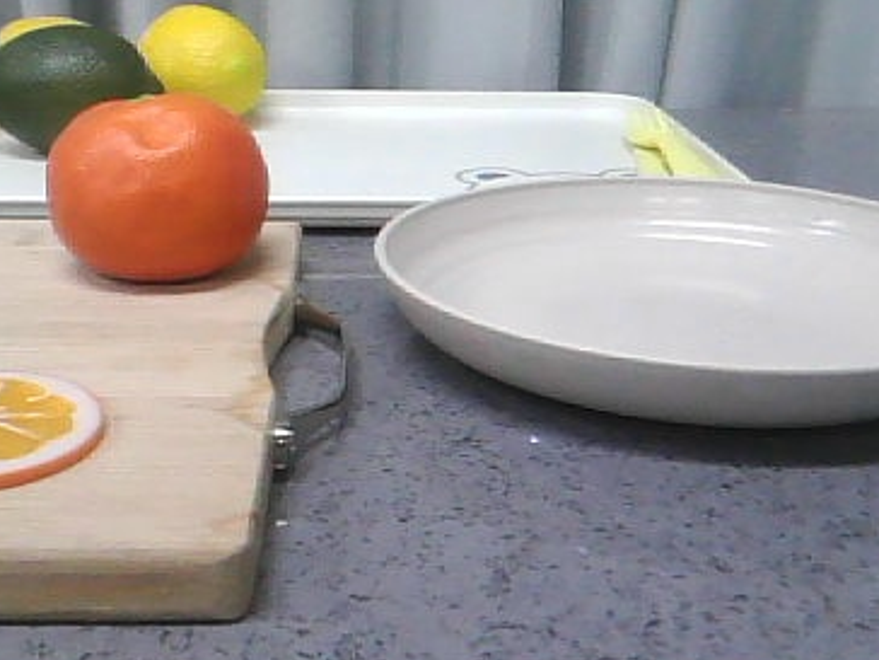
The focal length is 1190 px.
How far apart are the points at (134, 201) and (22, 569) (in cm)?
15.4
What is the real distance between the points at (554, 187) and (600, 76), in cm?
34.0
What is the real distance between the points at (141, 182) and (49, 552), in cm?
15.5
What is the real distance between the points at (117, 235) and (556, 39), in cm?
51.5
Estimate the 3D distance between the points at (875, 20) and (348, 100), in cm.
36.1
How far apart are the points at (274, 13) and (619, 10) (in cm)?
21.6
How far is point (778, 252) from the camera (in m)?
0.44
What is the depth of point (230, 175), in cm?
36.4
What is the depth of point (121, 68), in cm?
58.6
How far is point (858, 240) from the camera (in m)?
0.42
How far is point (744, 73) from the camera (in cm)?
78.1
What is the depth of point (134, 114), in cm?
36.1
